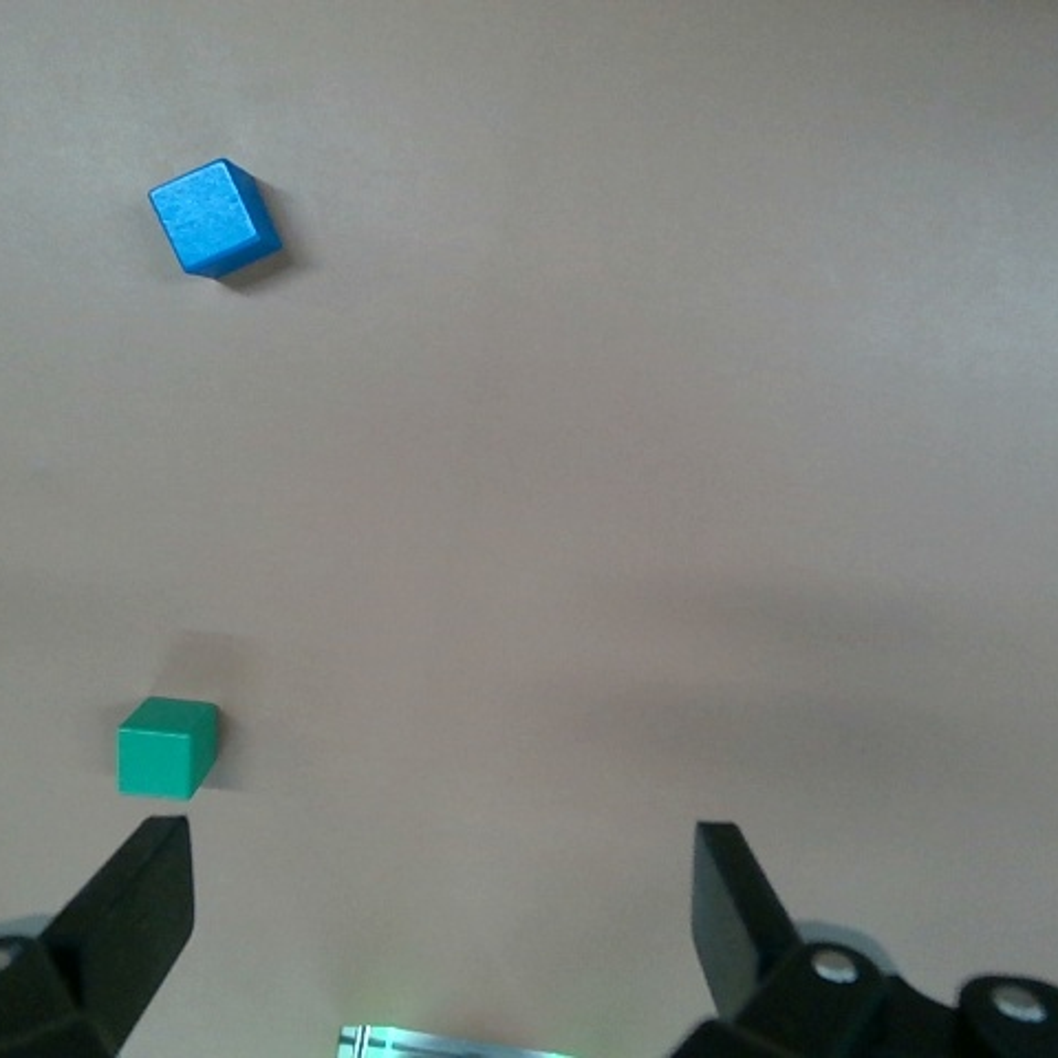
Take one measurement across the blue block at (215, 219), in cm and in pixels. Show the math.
Real size ~ 5.7 cm
Opposite edges: (170, 240), (261, 199)
Apparent size = sqrt((261 - 170)**2 + (240 - 199)**2) = 100 px
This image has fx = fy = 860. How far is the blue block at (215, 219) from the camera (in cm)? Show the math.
Distance = focal length * real size / apparent size = 860 * 5.7 / 100 = 49.0 cm
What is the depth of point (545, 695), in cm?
60.3
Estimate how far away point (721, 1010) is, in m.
0.131
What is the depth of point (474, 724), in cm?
60.8
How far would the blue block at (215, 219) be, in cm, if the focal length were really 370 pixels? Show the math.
Distance = focal length * real size / apparent size = 370 * 5.7 / 100 = 21.1 cm
